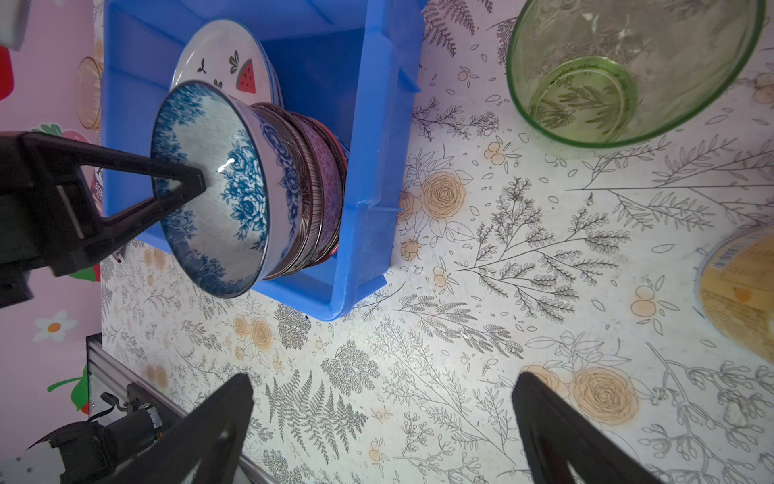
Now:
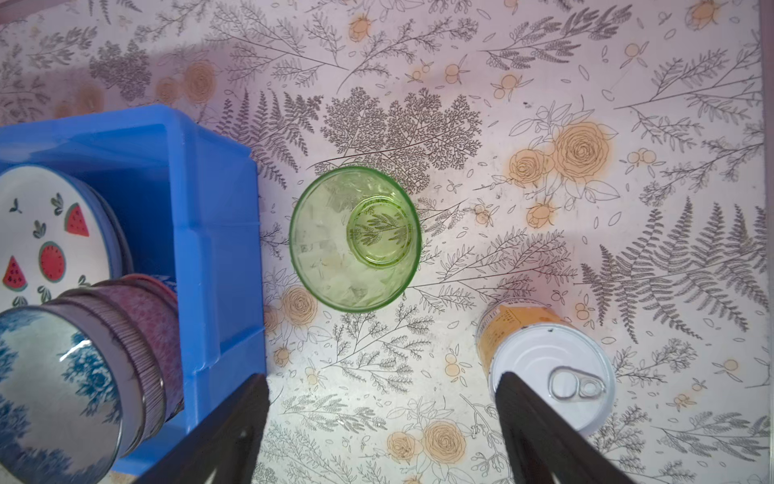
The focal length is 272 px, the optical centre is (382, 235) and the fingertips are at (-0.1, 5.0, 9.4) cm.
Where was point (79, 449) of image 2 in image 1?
[232, 264]
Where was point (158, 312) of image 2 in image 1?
[324, 144]
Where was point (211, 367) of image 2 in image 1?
[369, 207]
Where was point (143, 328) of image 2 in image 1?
[314, 148]
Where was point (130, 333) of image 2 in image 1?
[303, 145]
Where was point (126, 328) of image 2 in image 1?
[301, 141]
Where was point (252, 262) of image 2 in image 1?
[404, 136]
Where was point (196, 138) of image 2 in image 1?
out of view
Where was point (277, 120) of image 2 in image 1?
out of view
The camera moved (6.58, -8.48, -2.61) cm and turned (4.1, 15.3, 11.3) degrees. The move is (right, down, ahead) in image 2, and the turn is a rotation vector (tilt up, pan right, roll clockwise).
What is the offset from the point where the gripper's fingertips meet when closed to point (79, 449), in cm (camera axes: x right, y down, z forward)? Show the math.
Match in image 1: (232, 264)
Lens distortion: small, but non-square pixels can throw off triangulation
Depth ≈ 19.4 cm
Right of the camera ≈ -21.7 cm
Down from the camera ≈ 14.3 cm
From the fingertips = (right, down, depth) − fingertips = (-21.7, 14.3, 19.4) − (-0.1, 5.0, 9.4) = (-21.6, 9.3, 10.0) cm
Between the fingers? no
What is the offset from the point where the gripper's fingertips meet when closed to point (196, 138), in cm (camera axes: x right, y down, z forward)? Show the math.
Match in image 1: out of view, so can't triangulate
Depth ≈ 18.7 cm
Right of the camera ≈ -12.8 cm
Down from the camera ≈ -6.3 cm
From the fingertips = (right, down, depth) − fingertips = (-12.8, -6.3, 18.7) − (-0.1, 5.0, 9.4) = (-12.7, -11.3, 9.3) cm
Between the fingers? no
